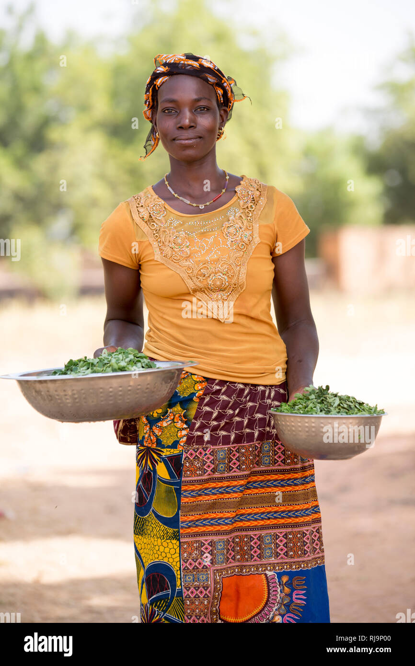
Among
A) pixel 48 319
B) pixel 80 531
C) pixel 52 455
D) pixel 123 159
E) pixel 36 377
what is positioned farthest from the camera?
pixel 123 159

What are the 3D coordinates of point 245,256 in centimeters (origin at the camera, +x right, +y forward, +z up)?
(11, 232, 23)

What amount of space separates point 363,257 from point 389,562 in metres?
19.3

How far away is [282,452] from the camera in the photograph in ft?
7.93

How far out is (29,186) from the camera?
2050cm

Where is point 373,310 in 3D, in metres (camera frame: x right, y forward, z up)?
(3.81, 17.53, 0.52)

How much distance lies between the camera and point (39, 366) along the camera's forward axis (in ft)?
39.7

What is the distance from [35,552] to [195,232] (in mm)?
3467

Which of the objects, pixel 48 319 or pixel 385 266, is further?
pixel 385 266

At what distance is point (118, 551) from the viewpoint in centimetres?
524

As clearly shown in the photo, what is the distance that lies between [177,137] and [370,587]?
3.29 m

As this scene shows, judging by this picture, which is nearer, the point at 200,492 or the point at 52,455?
the point at 200,492

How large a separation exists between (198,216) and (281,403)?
24.8 inches

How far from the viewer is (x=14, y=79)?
20.3 m

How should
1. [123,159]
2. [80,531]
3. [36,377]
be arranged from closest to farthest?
1. [36,377]
2. [80,531]
3. [123,159]

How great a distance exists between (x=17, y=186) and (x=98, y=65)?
411 centimetres

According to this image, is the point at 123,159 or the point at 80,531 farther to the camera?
the point at 123,159

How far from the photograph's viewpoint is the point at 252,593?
92.6 inches

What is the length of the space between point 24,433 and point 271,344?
21.8 ft

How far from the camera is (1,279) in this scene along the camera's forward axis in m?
21.6

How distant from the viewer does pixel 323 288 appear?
23438 mm

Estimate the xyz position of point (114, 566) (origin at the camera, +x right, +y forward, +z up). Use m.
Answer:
(-0.60, 4.95, -1.51)

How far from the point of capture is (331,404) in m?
2.22
